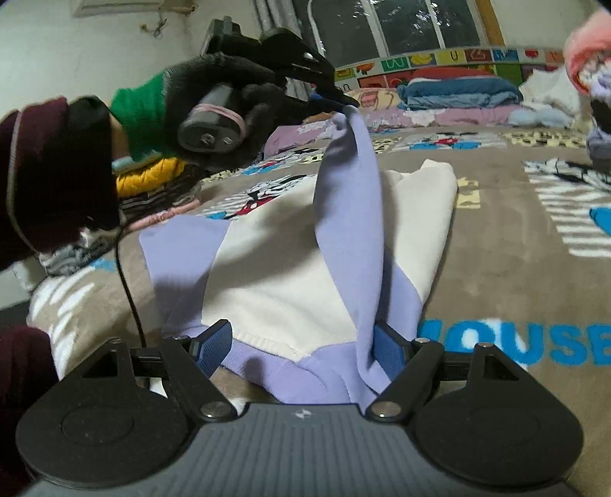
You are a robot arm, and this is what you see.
the point at column 251, row 473 distance to camera: 3.7 centimetres
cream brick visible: NO
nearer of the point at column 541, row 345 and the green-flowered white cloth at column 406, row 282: not in this picture
